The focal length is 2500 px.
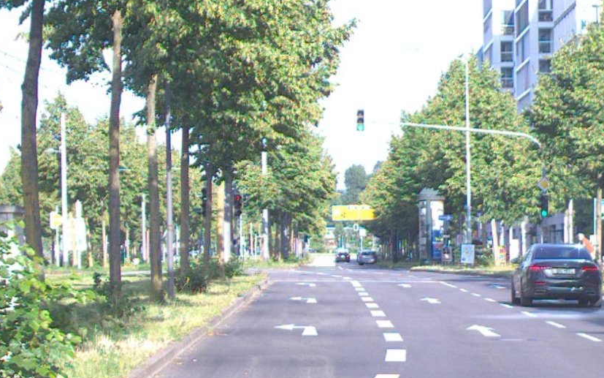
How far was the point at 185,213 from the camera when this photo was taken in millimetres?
49571

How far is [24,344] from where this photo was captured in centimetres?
1927

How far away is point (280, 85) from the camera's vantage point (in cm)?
4947

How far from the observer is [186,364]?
95.6ft
